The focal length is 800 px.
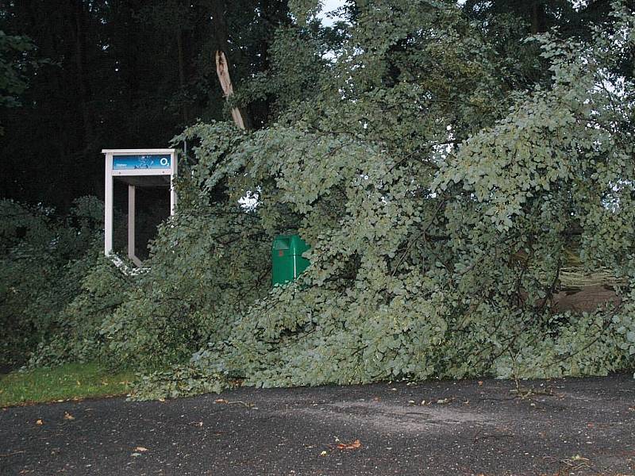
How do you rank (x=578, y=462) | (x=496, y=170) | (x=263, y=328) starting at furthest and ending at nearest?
(x=263, y=328), (x=496, y=170), (x=578, y=462)

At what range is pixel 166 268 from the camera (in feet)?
30.1

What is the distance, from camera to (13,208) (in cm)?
1475

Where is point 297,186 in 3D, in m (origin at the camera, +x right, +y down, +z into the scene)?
(-0.19, -0.50, 7.64)

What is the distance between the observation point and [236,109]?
1407 centimetres

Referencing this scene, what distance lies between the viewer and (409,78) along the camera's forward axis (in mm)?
10289

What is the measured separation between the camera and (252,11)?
18016mm

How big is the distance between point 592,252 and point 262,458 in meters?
4.38

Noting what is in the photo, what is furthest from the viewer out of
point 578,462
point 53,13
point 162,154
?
point 53,13

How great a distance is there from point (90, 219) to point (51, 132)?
8.37 metres

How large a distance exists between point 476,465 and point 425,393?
7.83ft

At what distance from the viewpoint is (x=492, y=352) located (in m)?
7.63

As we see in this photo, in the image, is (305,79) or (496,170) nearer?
(496,170)

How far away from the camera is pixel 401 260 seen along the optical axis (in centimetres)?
771

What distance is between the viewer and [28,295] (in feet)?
40.0

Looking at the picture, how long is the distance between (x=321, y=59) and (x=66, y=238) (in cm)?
589

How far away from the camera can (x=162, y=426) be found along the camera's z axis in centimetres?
573

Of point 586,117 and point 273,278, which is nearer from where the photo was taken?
point 586,117

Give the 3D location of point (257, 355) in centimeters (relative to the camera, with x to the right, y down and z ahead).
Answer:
(-59, 116, 789)

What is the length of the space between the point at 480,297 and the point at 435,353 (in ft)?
2.83

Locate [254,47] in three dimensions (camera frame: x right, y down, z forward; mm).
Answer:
(-1479, -4475, 18797)

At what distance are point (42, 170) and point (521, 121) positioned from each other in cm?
1876
